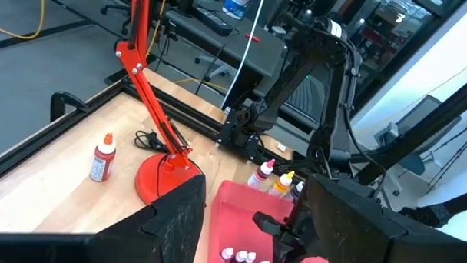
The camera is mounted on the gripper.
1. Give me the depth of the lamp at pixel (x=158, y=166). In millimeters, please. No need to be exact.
511
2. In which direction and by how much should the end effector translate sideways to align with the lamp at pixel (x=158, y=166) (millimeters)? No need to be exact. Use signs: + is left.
+166
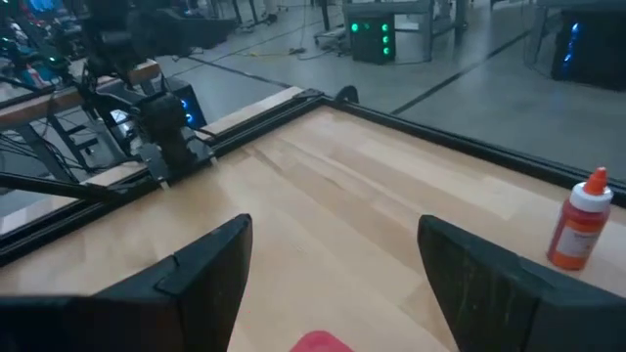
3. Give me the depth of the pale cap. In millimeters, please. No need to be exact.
284
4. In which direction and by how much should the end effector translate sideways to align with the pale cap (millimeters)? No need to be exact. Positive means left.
-241
